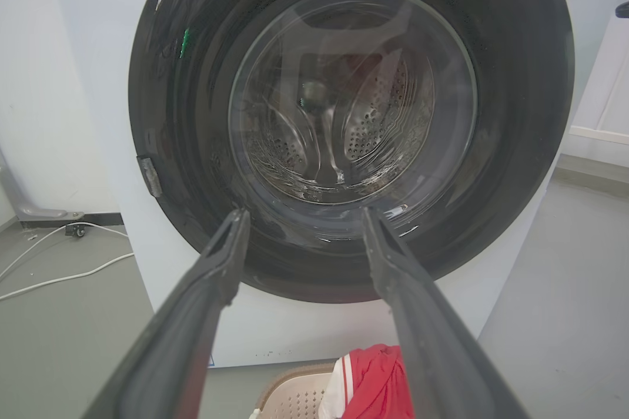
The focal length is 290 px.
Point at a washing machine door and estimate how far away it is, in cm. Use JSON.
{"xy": [183, 142], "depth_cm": 32.2}
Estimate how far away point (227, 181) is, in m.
0.365
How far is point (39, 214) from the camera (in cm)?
97.6
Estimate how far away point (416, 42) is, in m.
0.330
